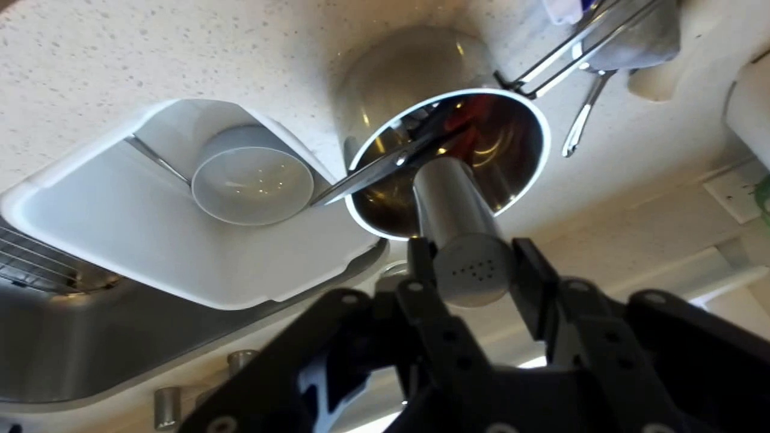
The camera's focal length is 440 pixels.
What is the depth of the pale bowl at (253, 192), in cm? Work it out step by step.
Actual size ≈ 17.5 cm
Edges: (206, 144), (289, 217)
Size in the image = sqrt((289 - 206)^2 + (217 - 144)^2) = 111 px
Distance from the camera = focal length * actual size / size in the image = 440 * 17.5 / 111 = 69.4 cm
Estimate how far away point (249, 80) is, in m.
0.363
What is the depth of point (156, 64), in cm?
33.4
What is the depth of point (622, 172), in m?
0.627
